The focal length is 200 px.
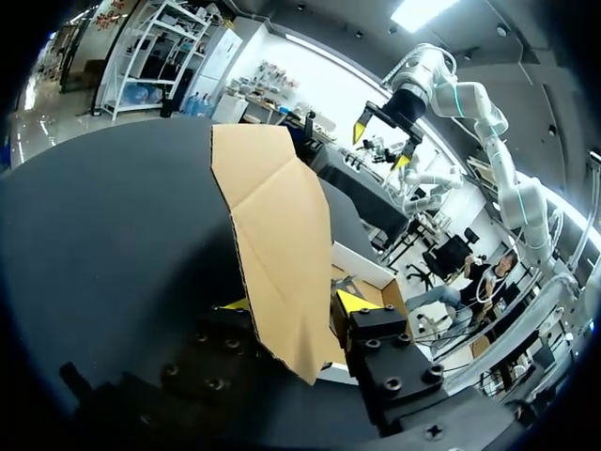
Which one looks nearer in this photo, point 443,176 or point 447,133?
point 443,176

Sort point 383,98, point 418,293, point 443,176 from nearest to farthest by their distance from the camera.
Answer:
point 443,176
point 418,293
point 383,98

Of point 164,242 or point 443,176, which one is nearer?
point 164,242

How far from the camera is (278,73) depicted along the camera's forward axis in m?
3.839

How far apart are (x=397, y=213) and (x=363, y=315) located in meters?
1.392

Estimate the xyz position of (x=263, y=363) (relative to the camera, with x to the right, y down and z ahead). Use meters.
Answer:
(-0.034, 0.123, 0.137)

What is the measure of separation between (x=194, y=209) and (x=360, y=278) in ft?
0.923

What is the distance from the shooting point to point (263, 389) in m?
0.116

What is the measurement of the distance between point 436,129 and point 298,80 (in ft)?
12.030

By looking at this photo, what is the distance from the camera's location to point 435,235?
1.994 metres

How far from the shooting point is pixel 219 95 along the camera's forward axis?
3443 millimetres

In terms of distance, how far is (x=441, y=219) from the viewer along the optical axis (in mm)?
4907

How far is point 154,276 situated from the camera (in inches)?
5.50

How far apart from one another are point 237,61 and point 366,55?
2.882 m

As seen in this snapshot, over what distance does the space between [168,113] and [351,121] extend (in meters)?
3.941

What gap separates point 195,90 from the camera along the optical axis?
2801 mm

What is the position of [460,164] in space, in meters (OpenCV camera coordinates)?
(4.554, -1.607, 4.203)

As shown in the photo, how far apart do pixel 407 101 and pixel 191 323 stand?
0.437m

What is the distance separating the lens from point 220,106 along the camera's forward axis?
3163mm

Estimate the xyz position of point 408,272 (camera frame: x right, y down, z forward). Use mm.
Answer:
(1678, 808, 2733)

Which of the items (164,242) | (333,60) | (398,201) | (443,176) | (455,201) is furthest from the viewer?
(455,201)

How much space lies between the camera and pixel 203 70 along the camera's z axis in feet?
8.471

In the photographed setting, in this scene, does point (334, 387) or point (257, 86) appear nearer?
point (334, 387)
